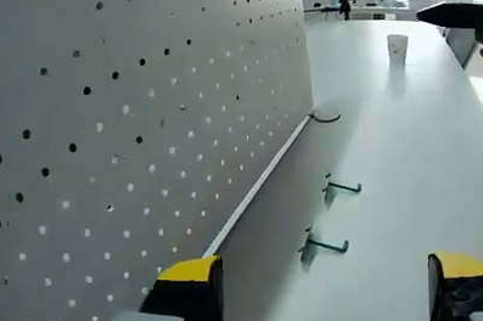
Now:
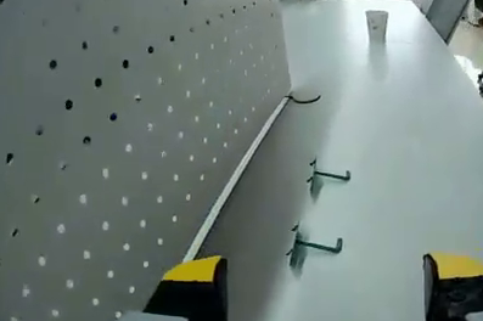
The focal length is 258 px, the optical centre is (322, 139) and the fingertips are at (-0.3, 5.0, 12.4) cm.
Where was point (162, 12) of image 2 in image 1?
[204, 37]
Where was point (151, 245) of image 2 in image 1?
[166, 252]
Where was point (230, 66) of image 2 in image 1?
[259, 85]
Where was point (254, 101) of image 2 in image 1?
[278, 119]
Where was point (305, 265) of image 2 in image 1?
[315, 263]
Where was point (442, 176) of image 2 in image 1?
[445, 193]
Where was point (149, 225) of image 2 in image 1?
[166, 234]
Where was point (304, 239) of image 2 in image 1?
[315, 239]
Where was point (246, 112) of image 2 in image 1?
[264, 135]
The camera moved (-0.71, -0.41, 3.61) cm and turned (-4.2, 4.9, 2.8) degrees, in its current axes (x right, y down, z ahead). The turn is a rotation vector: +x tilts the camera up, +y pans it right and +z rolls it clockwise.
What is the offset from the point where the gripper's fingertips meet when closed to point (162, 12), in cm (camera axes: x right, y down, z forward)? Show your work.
In image 1: (204, 37)
Lens distortion: too large to triangulate
Depth ≈ 15.3 cm
Right of the camera ≈ -12.4 cm
Down from the camera ≈ -9.8 cm
Offset = (right, down, depth) − fingertips = (-12.4, -9.8, 15.3) − (-0.3, 5.0, 12.4) = (-12.1, -14.8, 2.9) cm
Is that point where the fingertips would close? no
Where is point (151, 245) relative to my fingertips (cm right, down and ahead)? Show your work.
In image 1: (166, 252)
Lens distortion: too large to triangulate
Depth ≈ 15.9 cm
Right of the camera ≈ -13.6 cm
Down from the camera ≈ 8.4 cm
Offset = (right, down, depth) − fingertips = (-13.6, 8.4, 15.9) − (-0.3, 5.0, 12.4) = (-13.3, 3.4, 3.5) cm
Is that point where the fingertips would close? no
